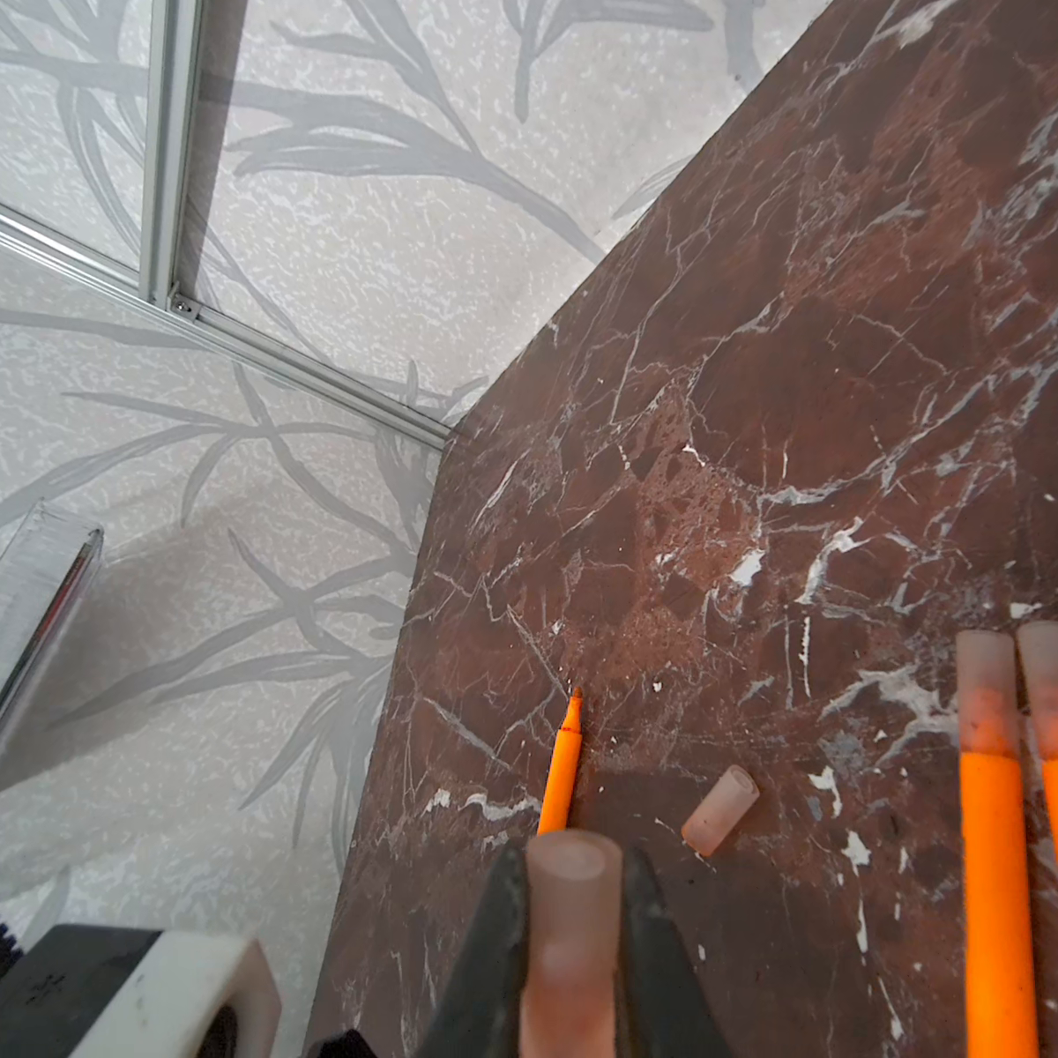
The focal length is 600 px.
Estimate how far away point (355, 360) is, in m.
0.82
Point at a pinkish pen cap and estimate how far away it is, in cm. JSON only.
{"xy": [569, 935], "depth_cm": 8.1}
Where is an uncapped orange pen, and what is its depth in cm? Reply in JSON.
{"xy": [560, 770], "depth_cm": 35.1}
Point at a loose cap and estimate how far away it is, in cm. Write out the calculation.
Pixel: (718, 812)
Endpoints: (691, 847), (750, 774)
Size in pixels = √((750 - 691)² + (847 - 774)²) = 94 px
Real size ≈ 3.9 cm
Depth = focal length × real size / size in pixels = 600 × 3.9 / 94 = 24.9 cm
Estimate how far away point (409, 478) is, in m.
0.89
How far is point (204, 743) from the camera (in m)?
0.66
